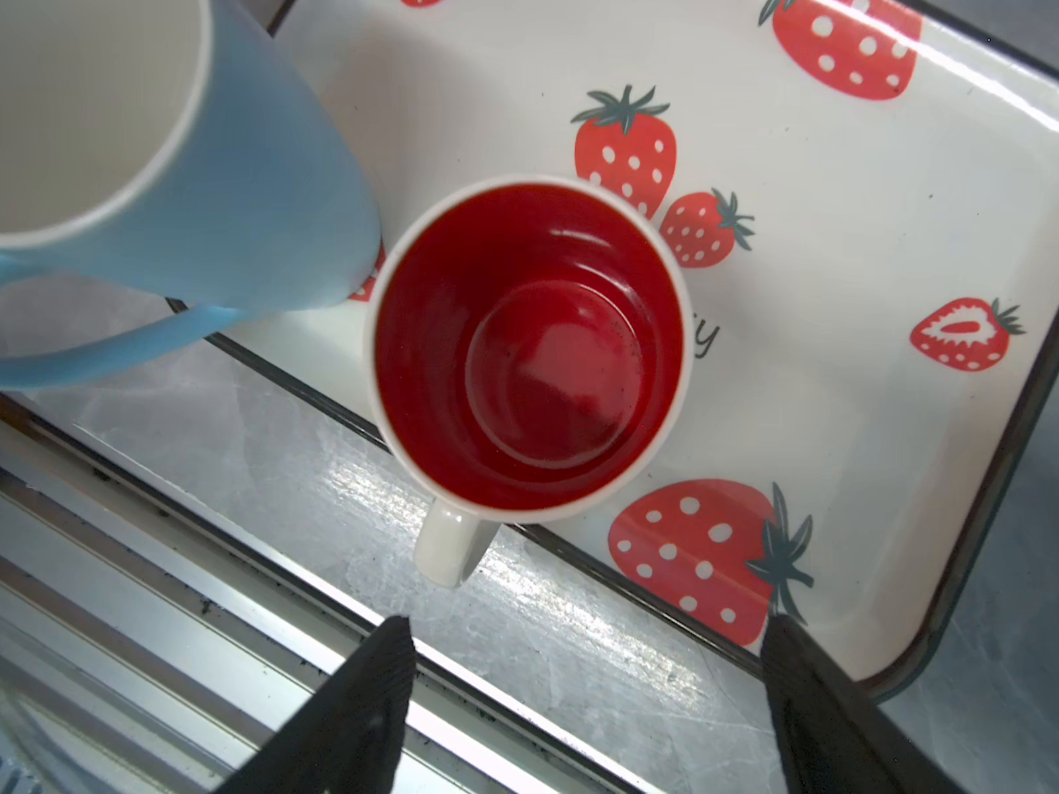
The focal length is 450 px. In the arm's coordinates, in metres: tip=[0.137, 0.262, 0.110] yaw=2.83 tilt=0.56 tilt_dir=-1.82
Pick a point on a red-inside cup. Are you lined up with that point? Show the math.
Red-inside cup: pixel (532, 318)
Where the gripper would land: (597, 533)
Error right in the image ≈ -0.027 m
Error up in the image ≈ 0.084 m
Image right, in the arm's axes = (cos(yaw), sin(yaw)) = (cos(2.83), sin(2.83)) = (-0.952, 0.307)
Image up, in the arm's axes = (-sin(yaw), cos(yaw)) = (-0.307, -0.952)
Move = error right · image right + error up · image up = -0.027 · (-0.952, 0.307) + 0.084 · (-0.307, -0.952) = (0.000, -0.088) m
Target = tip + move = (0.137, 0.262) + (0.000, -0.088) = (0.137, 0.174) m
Distance to move = √(0.000² + (-0.088)²) = 0.088 m
Lined up (within 0.02 m)? 0.088 ≥ 0.02, so no
